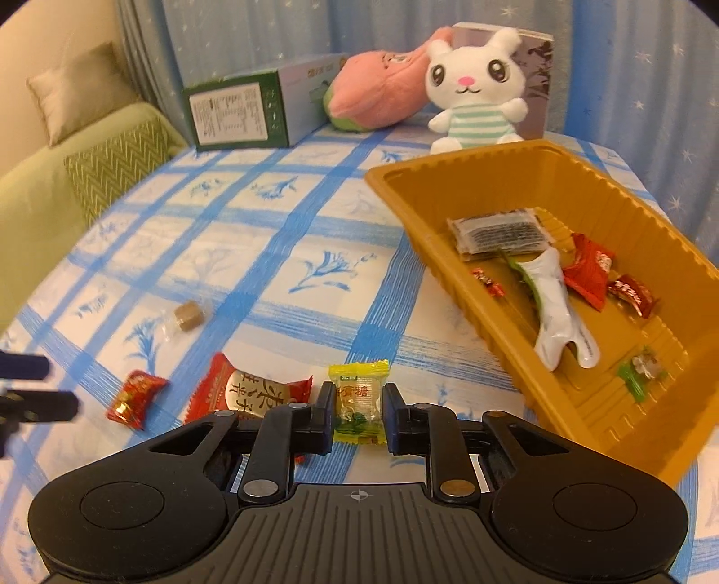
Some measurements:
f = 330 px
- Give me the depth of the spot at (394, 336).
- 22.2 cm
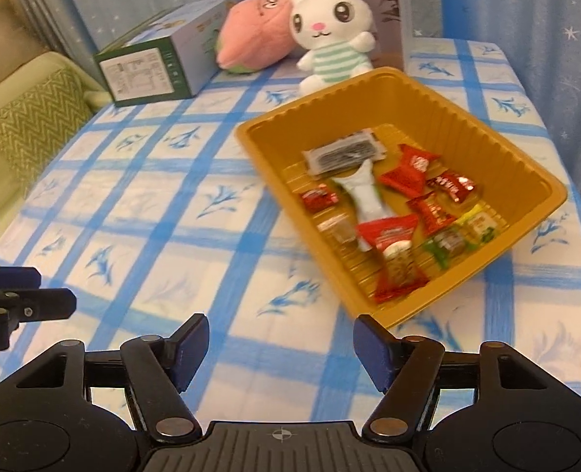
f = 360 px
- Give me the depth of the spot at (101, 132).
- 60.9 cm
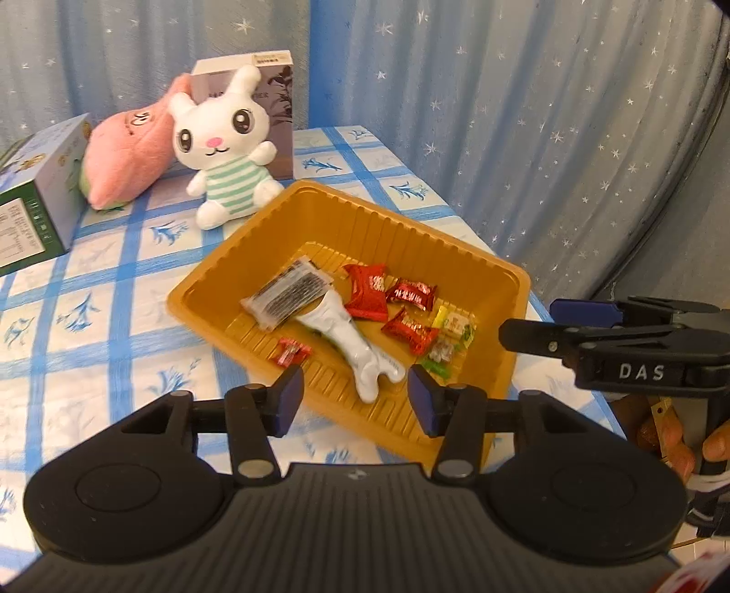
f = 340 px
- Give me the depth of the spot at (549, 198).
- 87.1 cm
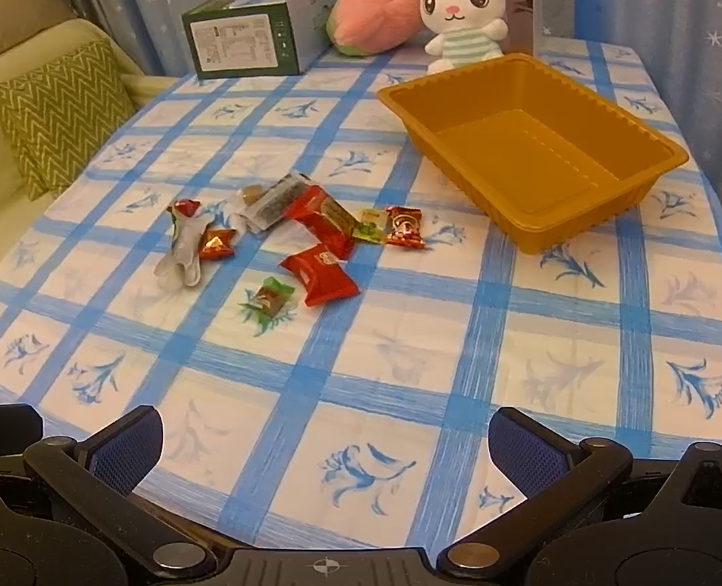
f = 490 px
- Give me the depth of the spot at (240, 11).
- 68.1 cm
